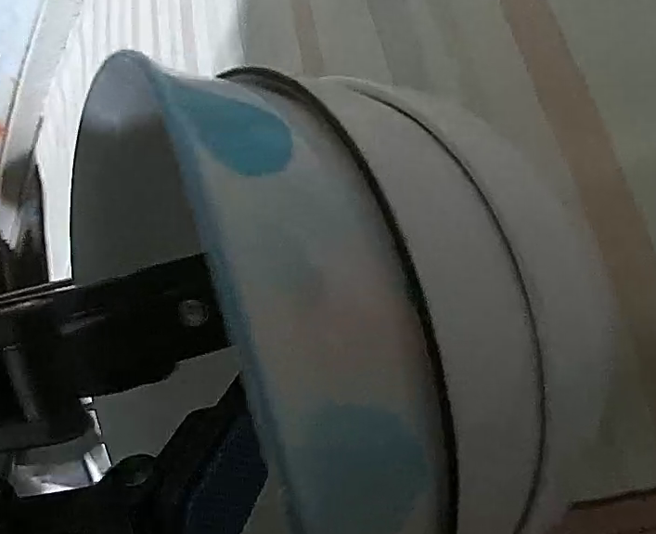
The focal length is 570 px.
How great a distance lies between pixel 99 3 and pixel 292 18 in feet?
1.11

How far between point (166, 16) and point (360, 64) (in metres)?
0.19

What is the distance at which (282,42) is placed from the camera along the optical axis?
221 mm

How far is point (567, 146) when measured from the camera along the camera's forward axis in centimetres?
12.9

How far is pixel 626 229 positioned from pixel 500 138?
39 mm

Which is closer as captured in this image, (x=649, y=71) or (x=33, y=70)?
(x=649, y=71)

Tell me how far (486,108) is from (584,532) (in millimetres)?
122

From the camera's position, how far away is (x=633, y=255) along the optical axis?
0.12m

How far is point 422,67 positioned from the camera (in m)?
0.16

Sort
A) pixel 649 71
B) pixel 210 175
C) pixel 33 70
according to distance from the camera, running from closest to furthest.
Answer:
pixel 210 175, pixel 649 71, pixel 33 70

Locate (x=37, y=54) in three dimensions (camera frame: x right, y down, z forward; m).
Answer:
(-0.357, -0.225, 0.580)

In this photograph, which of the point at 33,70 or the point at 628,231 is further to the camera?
the point at 33,70

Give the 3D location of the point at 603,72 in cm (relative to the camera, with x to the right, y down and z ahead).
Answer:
(6.4, -4.6, 11.9)

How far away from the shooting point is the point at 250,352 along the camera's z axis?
0.221ft

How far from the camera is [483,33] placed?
0.14 m

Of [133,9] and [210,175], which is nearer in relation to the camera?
[210,175]

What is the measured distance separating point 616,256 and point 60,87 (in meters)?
0.62

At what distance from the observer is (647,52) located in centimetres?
10.9

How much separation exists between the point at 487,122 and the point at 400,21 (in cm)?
5.0

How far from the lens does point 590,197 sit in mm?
126

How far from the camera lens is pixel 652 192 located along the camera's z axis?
0.11 metres

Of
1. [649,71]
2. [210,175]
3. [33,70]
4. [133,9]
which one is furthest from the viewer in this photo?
[33,70]

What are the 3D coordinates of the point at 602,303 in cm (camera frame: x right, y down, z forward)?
(6.2, 0.9, 12.0)
